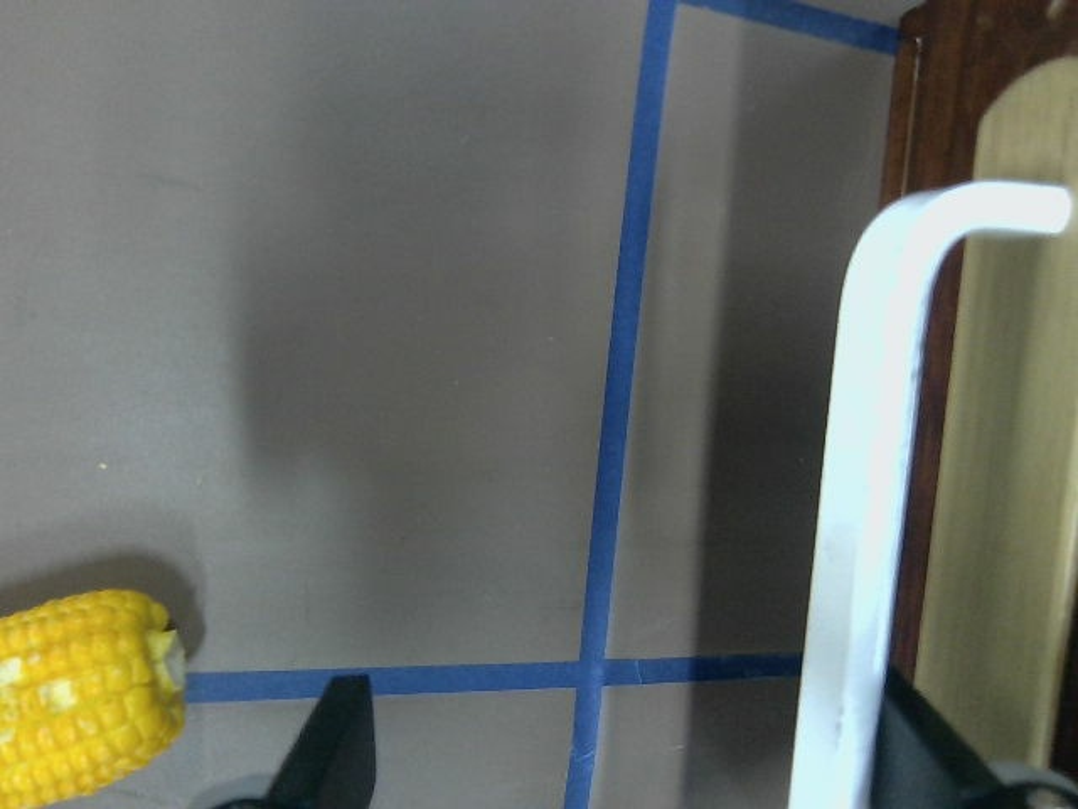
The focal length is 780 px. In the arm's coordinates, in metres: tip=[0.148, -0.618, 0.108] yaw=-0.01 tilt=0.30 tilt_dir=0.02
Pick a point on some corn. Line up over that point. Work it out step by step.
Corn: pixel (91, 664)
Going straight down, the gripper lands at: (485, 545)
Offset right in the picture ≈ -0.110 m
Offset up in the picture ≈ -0.008 m
Picture right, in the arm's axes = (cos(yaw), sin(yaw)) = (cos(-0.01), sin(-0.01)) = (1.000, -0.010)
Picture up, in the arm's axes = (-sin(yaw), cos(yaw)) = (0.010, 1.000)
Move = offset right × picture right + offset up × picture up = -0.110 × (1.000, -0.010) + (-0.008) × (0.010, 1.000) = (-0.110, -0.007) m
Target = tip + move = (0.148, -0.618) + (-0.110, -0.007) = (0.038, -0.625) m
Distance to move = √((-0.110)² + (-0.007)²) = 0.110 m
Lined up before the move (within 0.02 m)? 0.110 ≥ 0.02, so no
